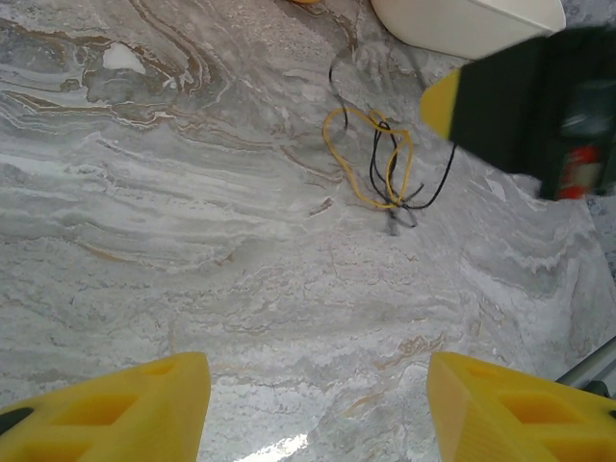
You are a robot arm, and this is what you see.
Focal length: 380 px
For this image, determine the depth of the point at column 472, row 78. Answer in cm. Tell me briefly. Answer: Around 17.6 centimetres.
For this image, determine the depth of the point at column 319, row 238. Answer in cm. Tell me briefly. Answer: Around 25.5 centimetres.
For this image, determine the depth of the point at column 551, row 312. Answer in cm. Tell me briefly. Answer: Around 39.8 centimetres.
